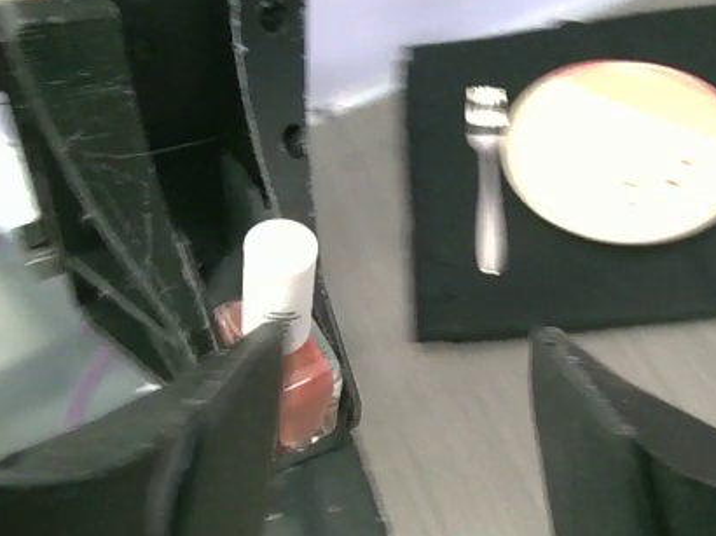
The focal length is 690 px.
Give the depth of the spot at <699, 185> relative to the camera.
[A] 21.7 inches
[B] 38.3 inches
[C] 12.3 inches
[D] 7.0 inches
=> [A] 21.7 inches
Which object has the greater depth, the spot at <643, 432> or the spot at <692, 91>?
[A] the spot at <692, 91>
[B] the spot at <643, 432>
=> [A] the spot at <692, 91>
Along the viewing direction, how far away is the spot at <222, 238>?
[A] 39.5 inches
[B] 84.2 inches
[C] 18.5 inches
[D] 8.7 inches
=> [D] 8.7 inches
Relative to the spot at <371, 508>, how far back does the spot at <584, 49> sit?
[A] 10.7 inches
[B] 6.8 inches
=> [B] 6.8 inches
